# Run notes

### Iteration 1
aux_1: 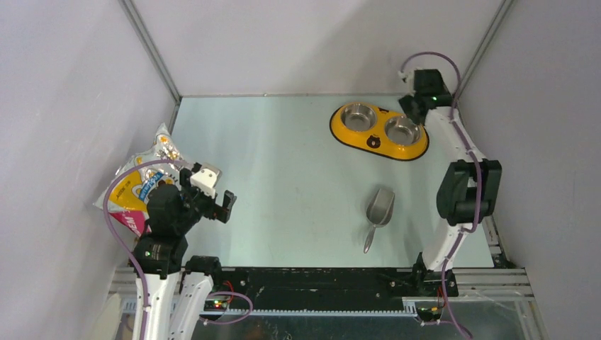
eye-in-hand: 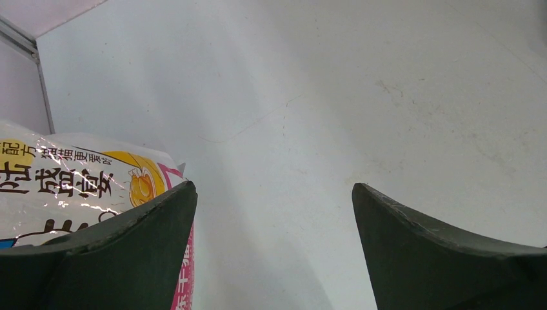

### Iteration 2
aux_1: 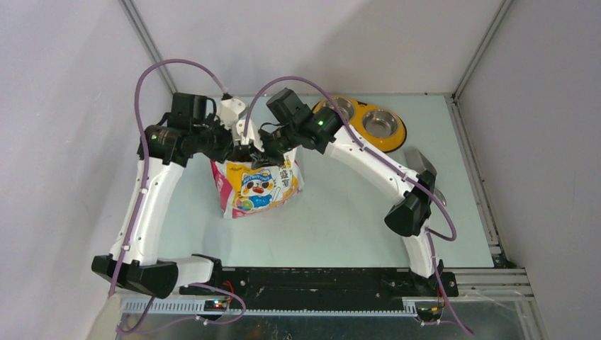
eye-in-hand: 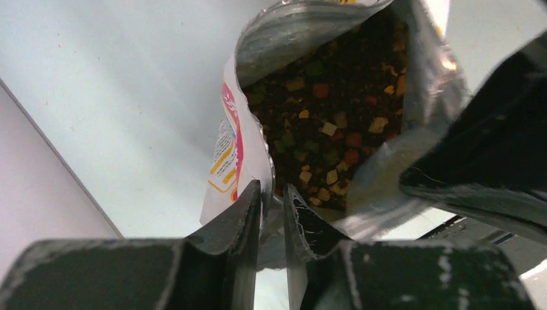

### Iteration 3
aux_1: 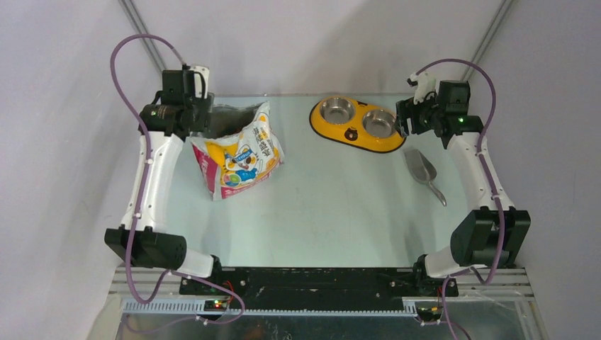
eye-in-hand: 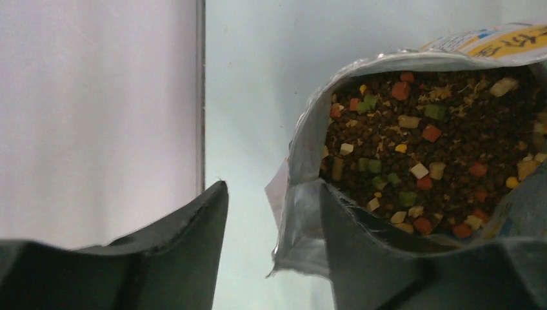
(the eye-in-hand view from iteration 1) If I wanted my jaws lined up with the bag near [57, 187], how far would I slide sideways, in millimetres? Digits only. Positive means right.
-173
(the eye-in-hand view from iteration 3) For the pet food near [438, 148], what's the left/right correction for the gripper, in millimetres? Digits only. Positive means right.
+154
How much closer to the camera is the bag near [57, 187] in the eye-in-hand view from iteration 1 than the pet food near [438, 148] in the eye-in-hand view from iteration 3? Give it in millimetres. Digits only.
34
